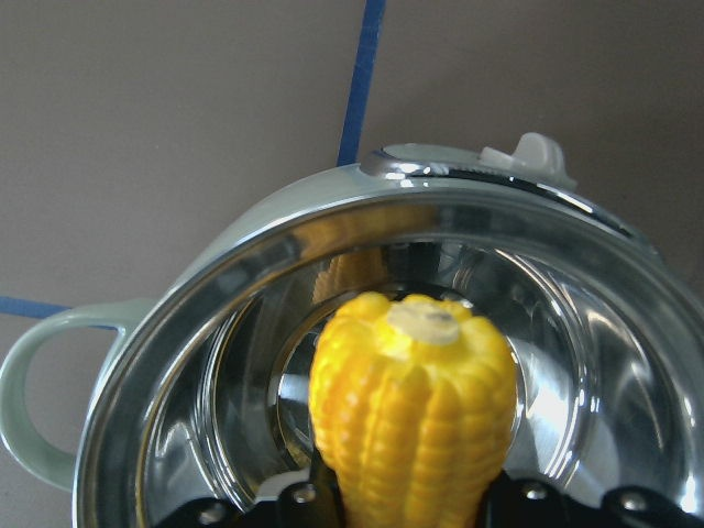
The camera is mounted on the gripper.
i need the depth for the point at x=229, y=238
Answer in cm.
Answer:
15.9 cm
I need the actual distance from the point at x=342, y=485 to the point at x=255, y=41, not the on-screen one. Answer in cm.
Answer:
23.1 cm
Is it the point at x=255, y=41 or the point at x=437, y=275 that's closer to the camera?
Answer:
the point at x=437, y=275
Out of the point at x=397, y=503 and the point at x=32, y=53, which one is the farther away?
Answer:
the point at x=32, y=53
